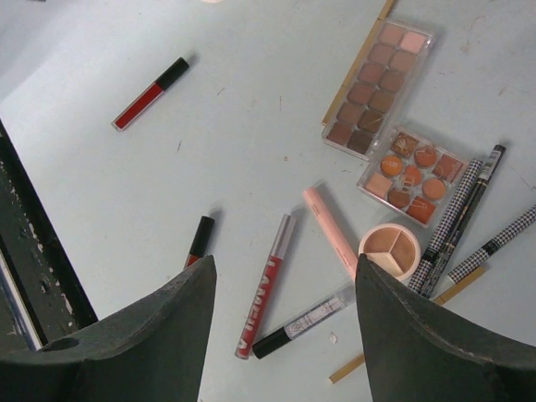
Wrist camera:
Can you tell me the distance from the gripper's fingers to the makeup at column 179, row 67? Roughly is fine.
340 mm
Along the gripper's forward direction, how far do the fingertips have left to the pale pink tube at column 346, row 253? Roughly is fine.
110 mm
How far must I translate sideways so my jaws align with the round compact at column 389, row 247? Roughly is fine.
right: 85 mm
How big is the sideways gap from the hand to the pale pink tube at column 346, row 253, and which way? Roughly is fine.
right: 51 mm
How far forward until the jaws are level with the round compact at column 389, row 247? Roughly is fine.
108 mm
